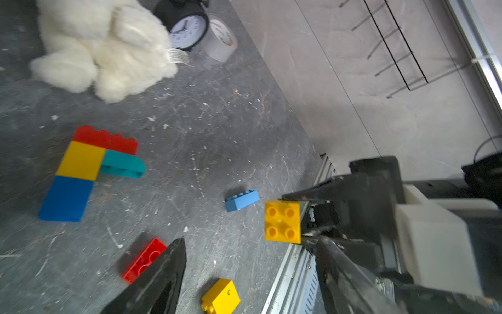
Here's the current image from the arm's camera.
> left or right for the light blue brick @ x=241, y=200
Left.
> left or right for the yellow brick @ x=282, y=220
Right.
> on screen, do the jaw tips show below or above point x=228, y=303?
Above.
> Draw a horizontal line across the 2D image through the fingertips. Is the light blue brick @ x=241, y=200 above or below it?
Above.
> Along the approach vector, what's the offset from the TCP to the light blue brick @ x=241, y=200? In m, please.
0.193 m.
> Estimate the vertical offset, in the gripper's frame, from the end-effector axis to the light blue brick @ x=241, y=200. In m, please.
0.140 m down.
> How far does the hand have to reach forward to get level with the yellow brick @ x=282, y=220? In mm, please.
46 mm.
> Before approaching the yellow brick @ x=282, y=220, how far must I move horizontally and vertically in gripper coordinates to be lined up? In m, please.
0.027 m right and 0.030 m down.
